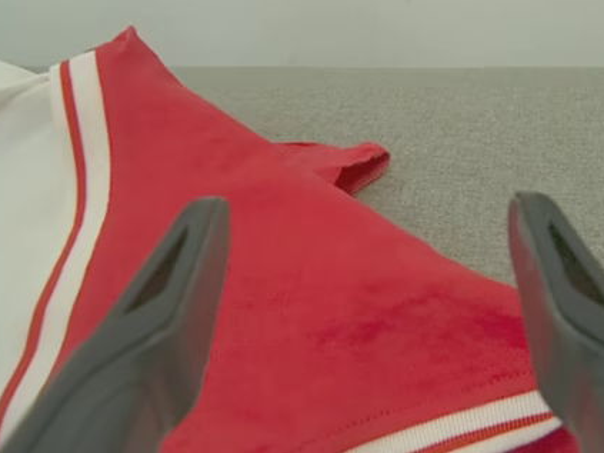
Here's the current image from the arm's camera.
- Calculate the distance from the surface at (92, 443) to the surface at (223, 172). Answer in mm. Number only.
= 184
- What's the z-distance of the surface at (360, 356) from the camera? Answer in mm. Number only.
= 206
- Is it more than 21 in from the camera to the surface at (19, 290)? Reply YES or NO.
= NO
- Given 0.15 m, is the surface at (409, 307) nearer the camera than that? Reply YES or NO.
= NO
